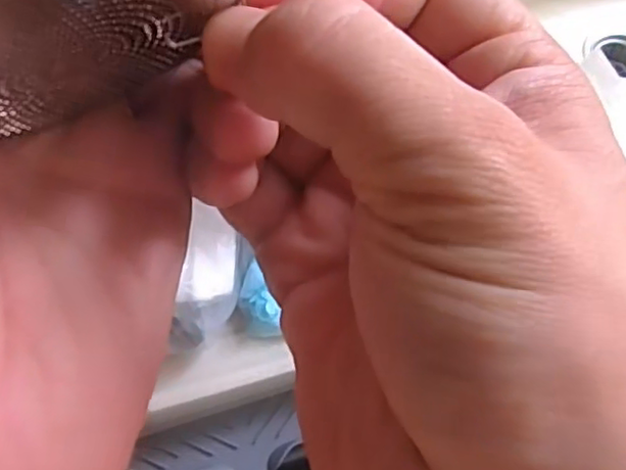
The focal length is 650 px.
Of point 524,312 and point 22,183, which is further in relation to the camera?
point 22,183

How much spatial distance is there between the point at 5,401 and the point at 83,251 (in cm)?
3.1

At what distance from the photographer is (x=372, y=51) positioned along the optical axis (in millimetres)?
92

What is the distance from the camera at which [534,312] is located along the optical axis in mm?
89

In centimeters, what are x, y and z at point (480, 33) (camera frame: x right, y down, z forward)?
(3.4, -4.1, 12.8)

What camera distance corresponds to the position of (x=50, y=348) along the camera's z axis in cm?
11.7

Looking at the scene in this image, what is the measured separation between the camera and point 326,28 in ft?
0.303

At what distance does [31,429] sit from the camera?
111mm

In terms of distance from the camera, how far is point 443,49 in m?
0.131

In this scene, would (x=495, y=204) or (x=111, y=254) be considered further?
(x=111, y=254)

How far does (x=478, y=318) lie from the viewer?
0.296ft

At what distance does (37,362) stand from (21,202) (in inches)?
1.40

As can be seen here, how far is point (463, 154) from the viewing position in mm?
89

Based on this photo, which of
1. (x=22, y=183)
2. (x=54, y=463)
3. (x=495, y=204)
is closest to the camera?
(x=495, y=204)

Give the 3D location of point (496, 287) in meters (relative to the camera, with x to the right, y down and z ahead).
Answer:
(0.026, 0.007, 0.090)

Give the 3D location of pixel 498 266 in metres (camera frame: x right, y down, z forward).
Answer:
(0.026, 0.004, 0.090)

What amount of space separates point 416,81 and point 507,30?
4.7cm

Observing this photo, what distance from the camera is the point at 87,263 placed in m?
0.129

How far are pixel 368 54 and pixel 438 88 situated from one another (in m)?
0.011

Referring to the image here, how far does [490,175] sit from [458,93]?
14 mm

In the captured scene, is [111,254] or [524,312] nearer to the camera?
[524,312]

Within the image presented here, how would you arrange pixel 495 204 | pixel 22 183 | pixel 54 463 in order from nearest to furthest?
pixel 495 204, pixel 54 463, pixel 22 183
